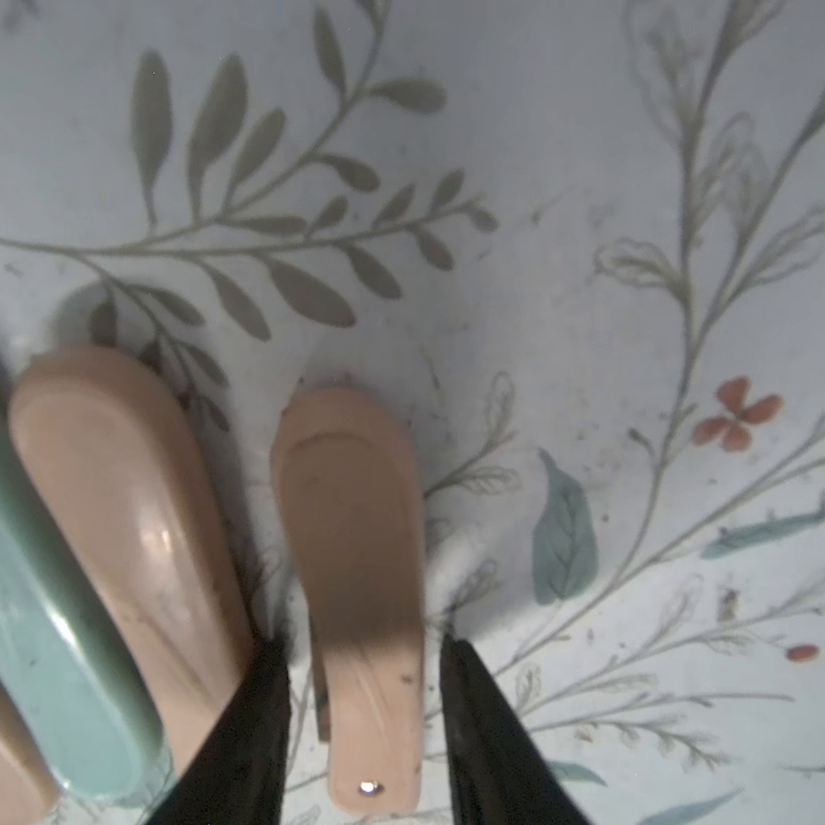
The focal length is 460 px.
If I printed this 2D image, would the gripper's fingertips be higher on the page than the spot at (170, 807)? Yes
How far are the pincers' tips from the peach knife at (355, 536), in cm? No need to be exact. About 4 centimetres
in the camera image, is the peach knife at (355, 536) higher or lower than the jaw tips Higher
